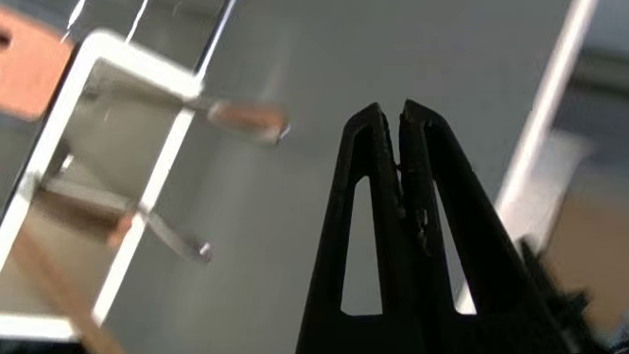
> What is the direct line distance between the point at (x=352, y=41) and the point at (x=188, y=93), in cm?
12.1
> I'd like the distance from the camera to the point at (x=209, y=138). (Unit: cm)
40.0
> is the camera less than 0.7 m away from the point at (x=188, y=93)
Yes.
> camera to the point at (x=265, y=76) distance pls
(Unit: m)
0.380
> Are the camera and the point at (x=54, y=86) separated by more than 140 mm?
Yes.
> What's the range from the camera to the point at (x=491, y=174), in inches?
10.3
